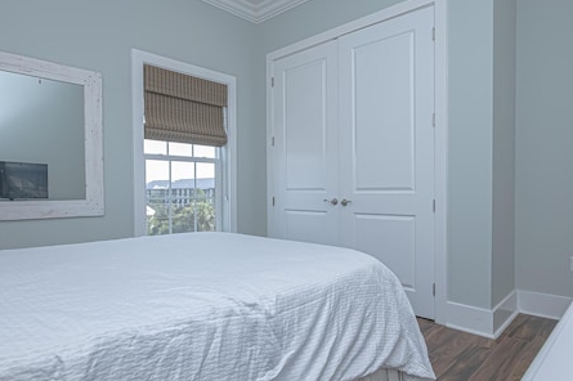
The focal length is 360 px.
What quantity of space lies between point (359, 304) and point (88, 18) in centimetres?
285

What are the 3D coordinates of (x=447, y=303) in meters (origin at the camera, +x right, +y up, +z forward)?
(1.16, -0.81, 2.50)

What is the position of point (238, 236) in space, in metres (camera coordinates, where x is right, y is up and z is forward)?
(-0.30, -0.29, 2.27)

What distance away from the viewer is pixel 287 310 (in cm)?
107

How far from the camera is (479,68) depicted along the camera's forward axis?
2350mm

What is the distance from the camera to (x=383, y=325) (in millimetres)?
1351

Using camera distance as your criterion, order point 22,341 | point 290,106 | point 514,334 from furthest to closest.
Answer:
1. point 290,106
2. point 514,334
3. point 22,341

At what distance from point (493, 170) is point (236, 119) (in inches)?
96.8

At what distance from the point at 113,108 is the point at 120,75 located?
10.9 inches

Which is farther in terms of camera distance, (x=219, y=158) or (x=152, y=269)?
(x=219, y=158)

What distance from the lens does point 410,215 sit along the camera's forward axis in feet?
8.90

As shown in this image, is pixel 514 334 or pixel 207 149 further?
pixel 207 149

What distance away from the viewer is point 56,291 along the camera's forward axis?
105cm

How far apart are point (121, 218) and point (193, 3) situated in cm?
207

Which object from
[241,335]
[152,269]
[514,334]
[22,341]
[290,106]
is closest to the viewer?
[22,341]

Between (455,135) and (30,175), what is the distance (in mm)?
2932

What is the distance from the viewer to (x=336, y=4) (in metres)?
3.21

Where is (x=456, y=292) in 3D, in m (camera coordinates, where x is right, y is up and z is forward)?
(1.21, -0.73, 2.46)

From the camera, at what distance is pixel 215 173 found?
3699 millimetres

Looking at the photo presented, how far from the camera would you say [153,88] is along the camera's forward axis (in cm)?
310

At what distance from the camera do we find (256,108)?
12.9ft

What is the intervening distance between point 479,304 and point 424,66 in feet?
5.73

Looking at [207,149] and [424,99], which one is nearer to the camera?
[424,99]
